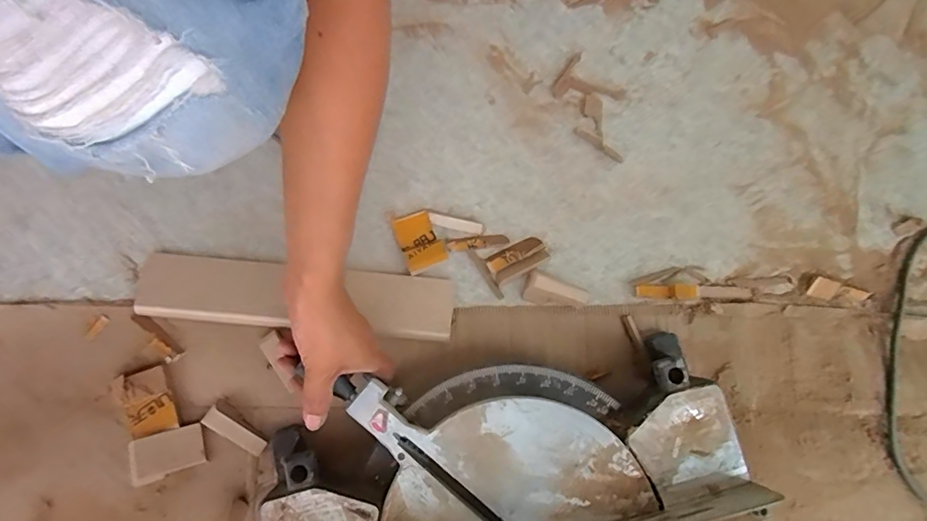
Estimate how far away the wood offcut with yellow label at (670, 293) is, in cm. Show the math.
Opposite edges: (635, 292), (699, 292)
Actual size ~ 7.3 cm
Size in pixels = 699 - 635 = 64 px
Focal length ~ 490 px
Distance from the camera = focal length * actual size / size in pixels = 490 * 7.3 / 64 = 55.9 cm
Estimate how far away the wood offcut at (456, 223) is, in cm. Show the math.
Opposite edges: (428, 217), (484, 230)
Actual size ~ 6.7 cm
Size in pixels = sqrt((484 - 428)**2 + (230 - 217)**2) = 57 px
Distance from the camera = focal length * actual size / size in pixels = 490 * 6.7 / 57 = 57.6 cm
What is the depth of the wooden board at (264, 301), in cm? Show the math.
Opposite edges: (137, 283), (452, 311)
Actual size ~ 35.6 cm
Size in pixels = sqrt((452 - 137)**2 + (311 - 283)**2) = 316 px
Distance from the camera = focal length * actual size / size in pixels = 490 * 35.6 / 316 = 55.2 cm
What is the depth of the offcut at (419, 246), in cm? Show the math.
Opposite edges: (408, 214), (429, 266)
Actual size ~ 6.5 cm
Size in pixels = sqrt((429 - 408)**2 + (266 - 214)**2) = 56 px
Distance from the camera = focal length * actual size / size in pixels = 490 * 6.5 / 56 = 56.9 cm
